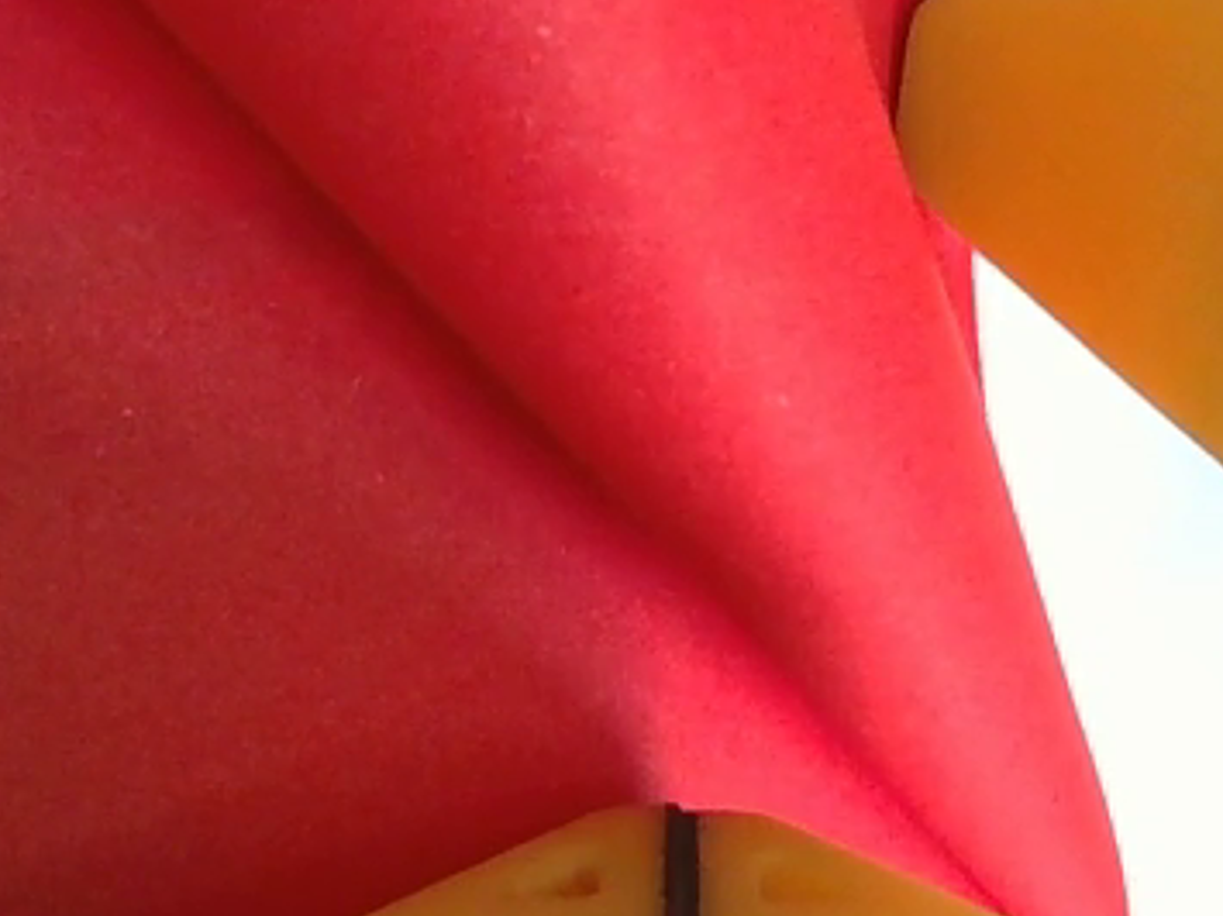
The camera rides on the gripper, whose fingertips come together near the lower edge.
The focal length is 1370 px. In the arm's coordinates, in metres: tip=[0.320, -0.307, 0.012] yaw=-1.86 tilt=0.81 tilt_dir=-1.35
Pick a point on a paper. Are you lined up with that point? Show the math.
Paper: pixel (191, 311)
Spot straight below the gripper: (644, 860)
Error right in the picture: about -0.032 m
Error up in the picture: about 0.040 m
Picture right, in the arm's axes = (cos(yaw), sin(yaw)) = (cos(-1.86), sin(-1.86)) = (-0.285, -0.958)
Picture up, in the arm's axes = (-sin(yaw), cos(yaw)) = (0.958, -0.285)
Move = error right * picture right + error up * picture up = -0.032 * (-0.285, -0.958) + 0.040 * (0.958, -0.285) = (0.047, 0.019) m
Target = tip + move = (0.320, -0.307) + (0.047, 0.019) = (0.367, -0.288) m
Length of the move = sqrt(0.047^2 + 0.019^2) = 0.051 m
Lined up (within 0.02 m)? 0.051 >= 0.02, so no
